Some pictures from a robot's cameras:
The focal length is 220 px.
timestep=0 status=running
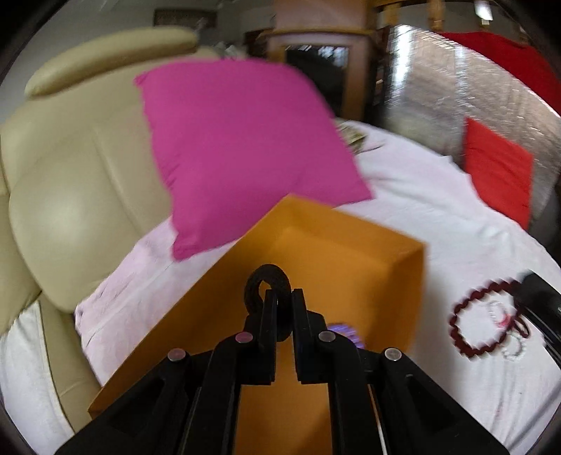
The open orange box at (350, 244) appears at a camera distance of 285 mm.
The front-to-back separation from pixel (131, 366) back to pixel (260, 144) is 147 mm.
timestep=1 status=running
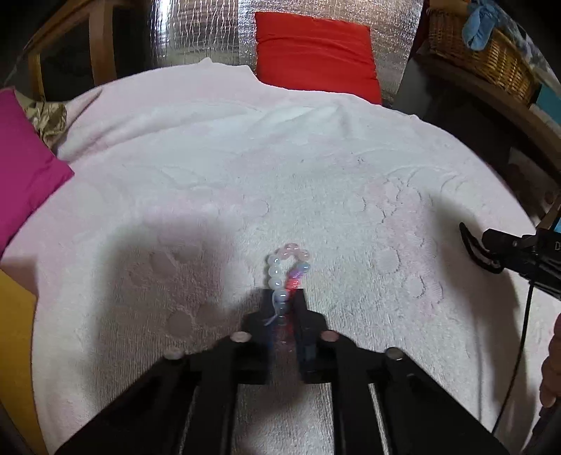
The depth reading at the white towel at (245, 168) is 186 mm.
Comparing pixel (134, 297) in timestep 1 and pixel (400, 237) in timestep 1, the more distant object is pixel (400, 237) in timestep 1.
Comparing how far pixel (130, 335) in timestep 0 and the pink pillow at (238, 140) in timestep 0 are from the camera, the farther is the pink pillow at (238, 140) in timestep 0.
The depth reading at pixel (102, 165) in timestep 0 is 241 mm.
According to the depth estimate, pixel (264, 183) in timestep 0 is 280 mm from the camera.
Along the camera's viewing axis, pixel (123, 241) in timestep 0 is 275 mm out.
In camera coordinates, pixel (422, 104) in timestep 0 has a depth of 639 mm.
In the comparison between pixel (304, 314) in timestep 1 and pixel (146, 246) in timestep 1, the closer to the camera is pixel (304, 314) in timestep 1.
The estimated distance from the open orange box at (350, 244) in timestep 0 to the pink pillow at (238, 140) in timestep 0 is 210 mm.
